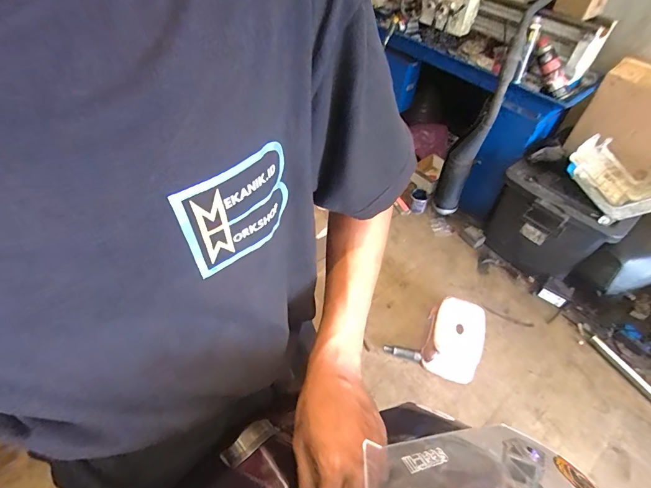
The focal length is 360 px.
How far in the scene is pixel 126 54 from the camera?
146 millimetres

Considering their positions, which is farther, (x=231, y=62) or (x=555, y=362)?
(x=555, y=362)

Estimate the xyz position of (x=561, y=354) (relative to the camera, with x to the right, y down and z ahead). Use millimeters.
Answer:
(986, 463, 1490)

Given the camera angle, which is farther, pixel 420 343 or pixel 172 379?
pixel 420 343

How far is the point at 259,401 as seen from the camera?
1.370 feet

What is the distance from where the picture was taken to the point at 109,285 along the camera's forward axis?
0.692 ft

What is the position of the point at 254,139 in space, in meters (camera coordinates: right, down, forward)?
(-0.041, -0.061, 0.207)

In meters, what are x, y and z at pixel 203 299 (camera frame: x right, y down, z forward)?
(-0.087, 0.039, 0.253)

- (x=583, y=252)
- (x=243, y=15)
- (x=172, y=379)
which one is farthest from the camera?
(x=583, y=252)

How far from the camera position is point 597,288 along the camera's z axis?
4.862 feet

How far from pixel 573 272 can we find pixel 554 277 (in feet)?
0.35

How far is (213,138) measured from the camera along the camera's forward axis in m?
0.19

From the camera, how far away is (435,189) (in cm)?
202.0

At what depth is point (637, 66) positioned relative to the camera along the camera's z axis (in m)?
1.40

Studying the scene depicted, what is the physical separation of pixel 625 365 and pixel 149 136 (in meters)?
1.86

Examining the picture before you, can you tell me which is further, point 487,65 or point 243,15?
point 487,65

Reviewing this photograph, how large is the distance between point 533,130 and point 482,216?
0.51m

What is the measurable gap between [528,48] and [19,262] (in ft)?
6.30

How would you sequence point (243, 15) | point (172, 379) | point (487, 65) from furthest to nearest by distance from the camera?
1. point (487, 65)
2. point (172, 379)
3. point (243, 15)

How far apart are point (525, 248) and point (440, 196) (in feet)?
1.66

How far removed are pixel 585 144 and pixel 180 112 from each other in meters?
1.77

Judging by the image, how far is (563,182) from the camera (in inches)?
58.86

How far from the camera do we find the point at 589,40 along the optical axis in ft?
4.45
